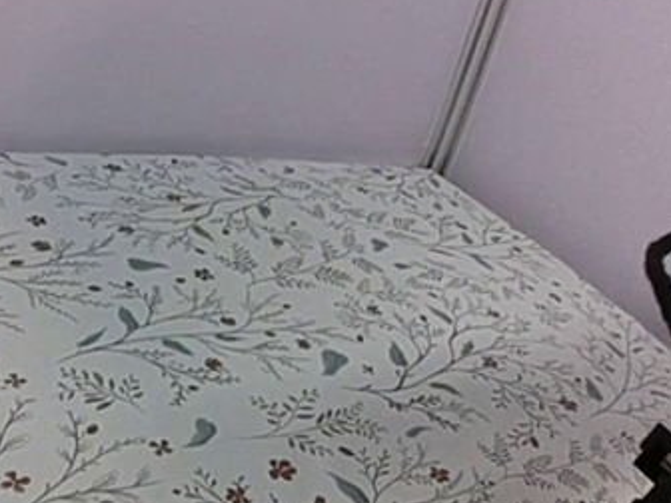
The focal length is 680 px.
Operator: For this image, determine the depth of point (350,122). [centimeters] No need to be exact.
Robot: It's about 88 centimeters away.
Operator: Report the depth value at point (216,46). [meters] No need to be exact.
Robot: Close to 0.70 meters.
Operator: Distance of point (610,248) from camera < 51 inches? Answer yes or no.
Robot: yes
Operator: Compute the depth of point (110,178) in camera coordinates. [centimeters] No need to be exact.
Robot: About 62 centimeters.
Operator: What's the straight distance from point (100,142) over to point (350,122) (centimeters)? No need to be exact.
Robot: Close to 34 centimeters.
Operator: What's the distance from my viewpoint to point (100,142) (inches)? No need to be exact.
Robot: Point (100,142) sits about 27 inches away.
